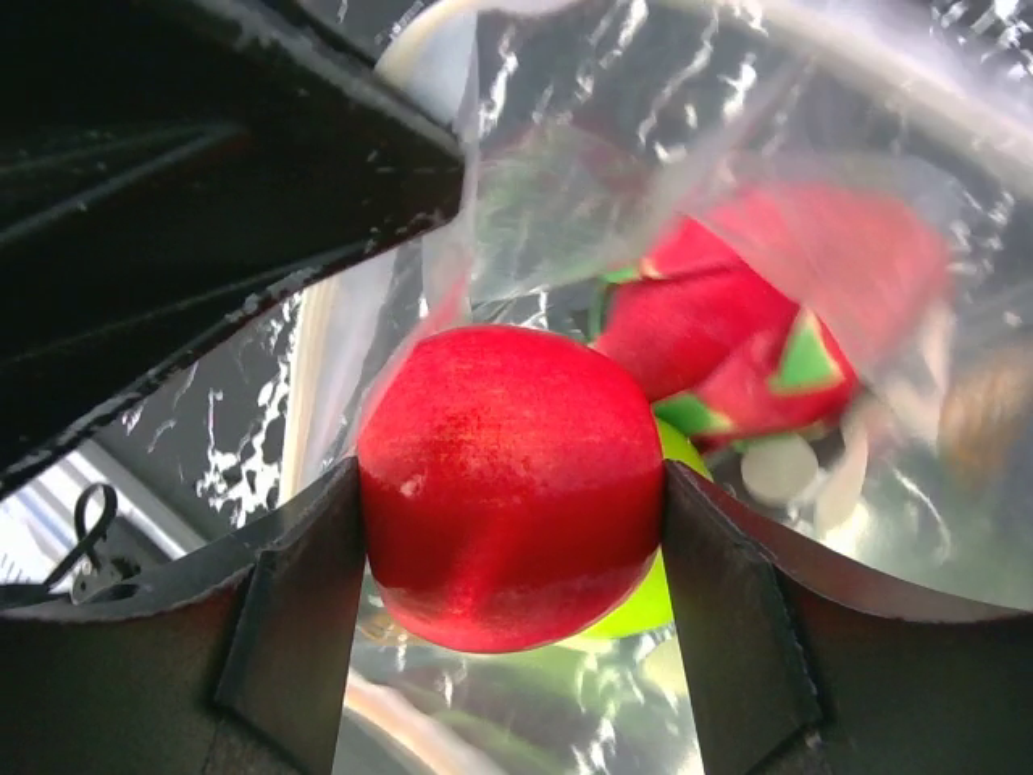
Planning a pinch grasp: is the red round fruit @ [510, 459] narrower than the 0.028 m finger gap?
no

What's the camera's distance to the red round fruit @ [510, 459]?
approximately 0.12 m

